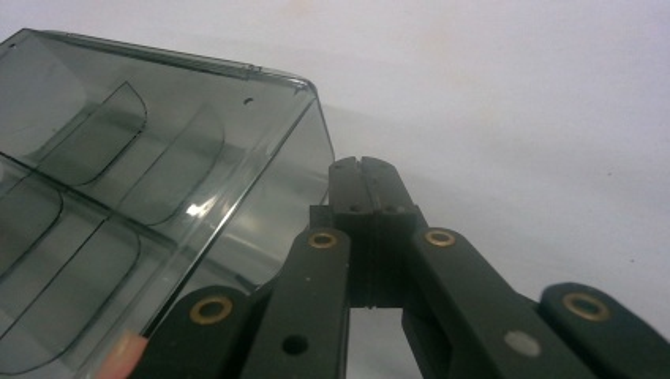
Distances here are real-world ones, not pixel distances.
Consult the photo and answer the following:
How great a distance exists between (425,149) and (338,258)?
0.311 ft

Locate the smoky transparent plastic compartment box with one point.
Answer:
[119,182]

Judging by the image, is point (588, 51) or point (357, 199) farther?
point (588, 51)

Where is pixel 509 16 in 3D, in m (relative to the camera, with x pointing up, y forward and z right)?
(0.095, 0.187, 0.096)

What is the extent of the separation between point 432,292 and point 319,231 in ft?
0.089

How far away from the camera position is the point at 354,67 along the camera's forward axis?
18.9cm

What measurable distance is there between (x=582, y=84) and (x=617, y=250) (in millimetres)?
80

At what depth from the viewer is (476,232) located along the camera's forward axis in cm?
12.3

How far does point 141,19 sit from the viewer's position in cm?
27.6

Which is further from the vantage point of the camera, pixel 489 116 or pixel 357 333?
pixel 489 116

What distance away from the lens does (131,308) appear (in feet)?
0.383

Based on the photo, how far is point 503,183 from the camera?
13.2 cm

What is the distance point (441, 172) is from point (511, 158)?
2.8 cm

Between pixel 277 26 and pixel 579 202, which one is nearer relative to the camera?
pixel 579 202

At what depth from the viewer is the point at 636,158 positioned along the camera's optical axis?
0.127m

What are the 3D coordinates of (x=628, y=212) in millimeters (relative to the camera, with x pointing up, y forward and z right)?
(-8, 117, 100)

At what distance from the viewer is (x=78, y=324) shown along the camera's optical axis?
0.377 feet

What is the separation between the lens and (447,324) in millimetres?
56
